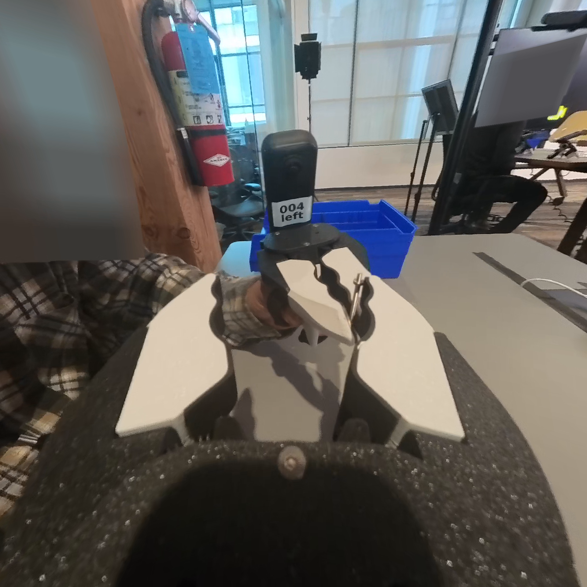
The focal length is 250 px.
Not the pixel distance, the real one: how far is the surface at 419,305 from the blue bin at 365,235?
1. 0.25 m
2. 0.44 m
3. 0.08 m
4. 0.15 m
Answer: 4. 0.15 m
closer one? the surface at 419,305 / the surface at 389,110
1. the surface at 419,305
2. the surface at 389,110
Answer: 1. the surface at 419,305
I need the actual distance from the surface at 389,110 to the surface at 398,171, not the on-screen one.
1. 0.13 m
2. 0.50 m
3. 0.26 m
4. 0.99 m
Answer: 4. 0.99 m
